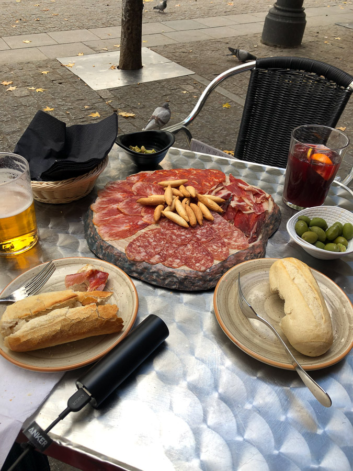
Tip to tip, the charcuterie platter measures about 28.7 cm.
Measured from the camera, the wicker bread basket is 85.8 cm away.
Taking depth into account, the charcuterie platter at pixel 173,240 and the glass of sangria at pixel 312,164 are 25.2 cm apart.
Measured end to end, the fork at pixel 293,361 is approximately 18.3 cm.
